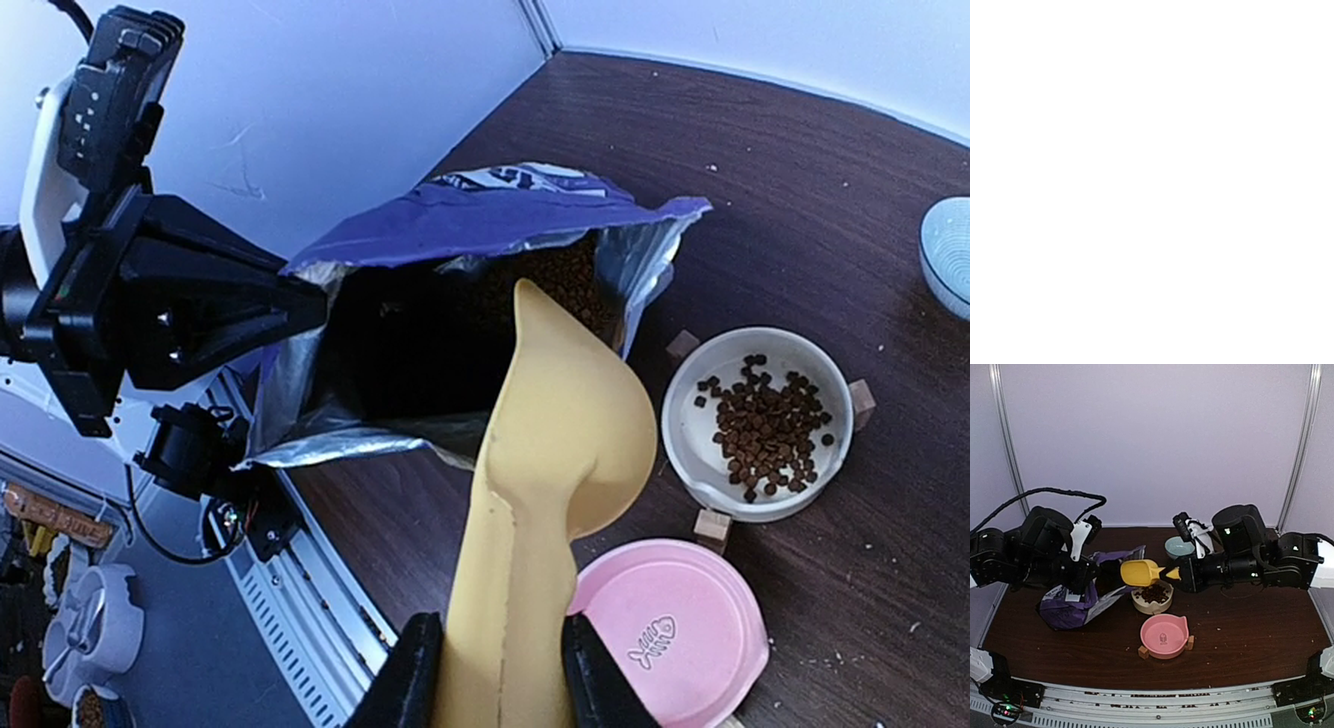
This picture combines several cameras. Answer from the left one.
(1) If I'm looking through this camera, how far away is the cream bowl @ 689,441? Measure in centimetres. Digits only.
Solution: 33.1
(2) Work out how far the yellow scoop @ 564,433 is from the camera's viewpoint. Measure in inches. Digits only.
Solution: 4.7
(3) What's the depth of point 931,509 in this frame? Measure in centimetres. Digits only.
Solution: 25.0
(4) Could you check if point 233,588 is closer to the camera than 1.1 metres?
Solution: Yep
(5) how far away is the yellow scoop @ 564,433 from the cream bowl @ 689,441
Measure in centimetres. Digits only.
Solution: 24.4
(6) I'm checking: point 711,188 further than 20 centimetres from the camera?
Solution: Yep
